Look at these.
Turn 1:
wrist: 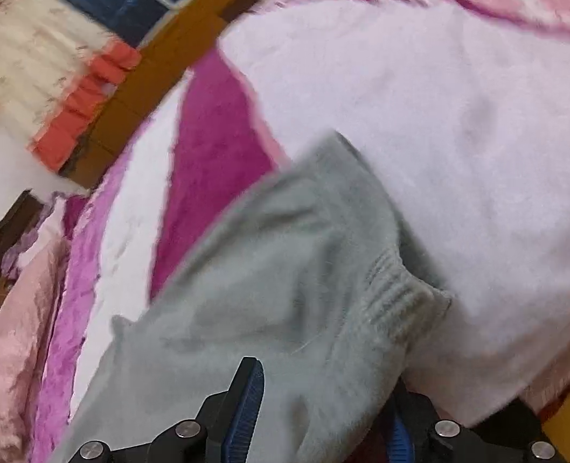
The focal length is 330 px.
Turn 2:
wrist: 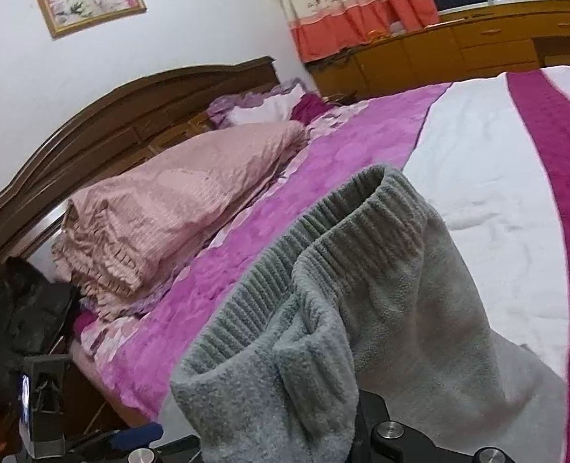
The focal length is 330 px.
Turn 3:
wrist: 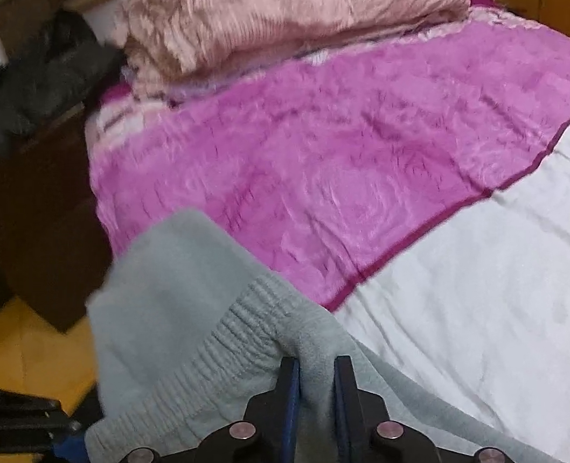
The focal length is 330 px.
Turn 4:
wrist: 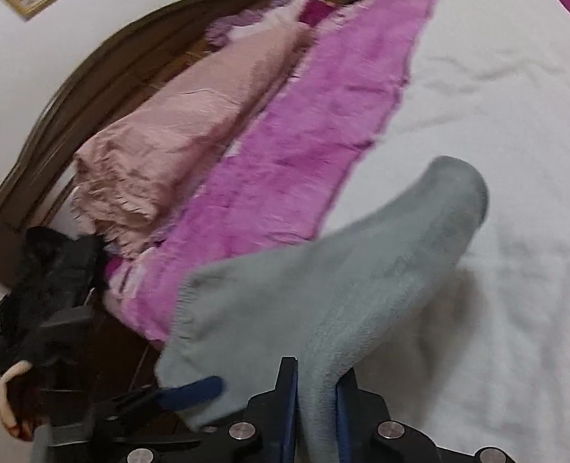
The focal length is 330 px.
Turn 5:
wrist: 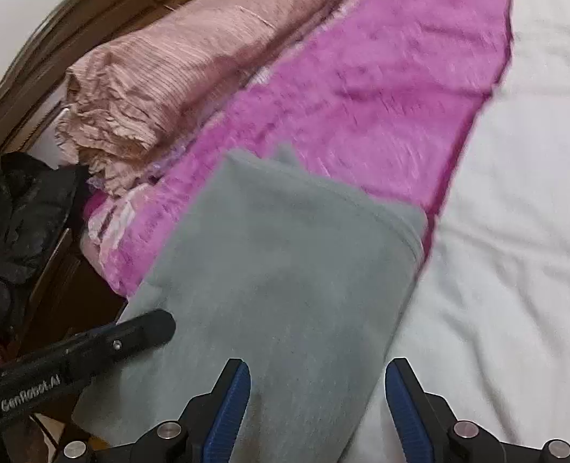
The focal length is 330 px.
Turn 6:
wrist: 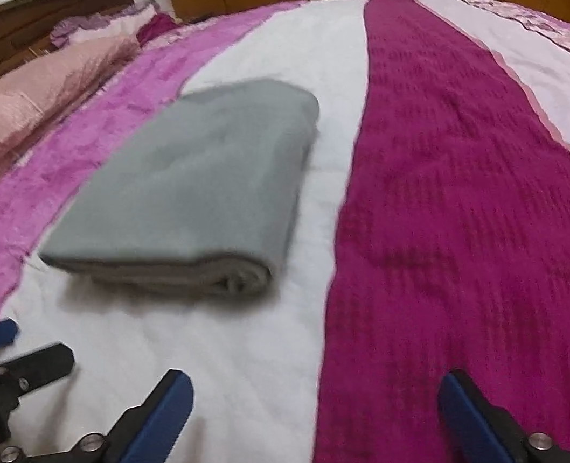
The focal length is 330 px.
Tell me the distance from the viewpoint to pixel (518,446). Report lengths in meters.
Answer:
roughly 0.052 m
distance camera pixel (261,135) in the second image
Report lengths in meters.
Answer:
roughly 1.059 m
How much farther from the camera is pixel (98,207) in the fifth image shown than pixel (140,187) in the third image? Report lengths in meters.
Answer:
0.299 m
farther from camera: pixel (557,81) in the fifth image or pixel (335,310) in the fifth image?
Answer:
pixel (557,81) in the fifth image
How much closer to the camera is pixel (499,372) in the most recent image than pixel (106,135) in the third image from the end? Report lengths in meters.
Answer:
0.703 m
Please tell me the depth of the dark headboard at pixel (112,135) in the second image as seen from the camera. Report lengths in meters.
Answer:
roughly 1.241 m
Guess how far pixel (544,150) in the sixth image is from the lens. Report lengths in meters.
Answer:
roughly 0.190 m
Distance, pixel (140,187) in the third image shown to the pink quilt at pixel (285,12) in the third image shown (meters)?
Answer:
roughly 0.395 m
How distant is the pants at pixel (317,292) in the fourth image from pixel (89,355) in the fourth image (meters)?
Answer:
roughly 0.792 m
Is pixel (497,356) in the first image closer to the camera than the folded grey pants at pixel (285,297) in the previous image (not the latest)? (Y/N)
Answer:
Y
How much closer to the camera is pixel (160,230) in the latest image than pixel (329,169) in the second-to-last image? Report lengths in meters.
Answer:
0.081 m
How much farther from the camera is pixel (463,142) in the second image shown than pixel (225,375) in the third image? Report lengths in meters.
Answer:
0.509 m
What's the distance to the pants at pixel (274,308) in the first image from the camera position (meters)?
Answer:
roughly 0.147 m
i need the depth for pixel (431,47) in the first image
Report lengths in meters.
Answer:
roughly 0.184 m
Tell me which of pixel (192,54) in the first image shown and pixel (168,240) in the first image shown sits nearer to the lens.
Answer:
pixel (168,240) in the first image shown
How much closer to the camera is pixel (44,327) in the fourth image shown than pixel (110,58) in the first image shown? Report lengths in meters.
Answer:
1.992 m
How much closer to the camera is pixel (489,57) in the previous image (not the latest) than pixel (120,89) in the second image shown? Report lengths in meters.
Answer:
0.992 m
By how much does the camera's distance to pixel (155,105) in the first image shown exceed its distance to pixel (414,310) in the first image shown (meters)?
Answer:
roughly 2.105 m
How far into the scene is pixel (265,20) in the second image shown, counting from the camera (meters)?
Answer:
roughly 2.126 m
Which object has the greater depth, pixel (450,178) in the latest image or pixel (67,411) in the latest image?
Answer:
pixel (450,178) in the latest image
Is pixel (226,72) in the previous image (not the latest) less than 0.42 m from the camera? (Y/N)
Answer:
N
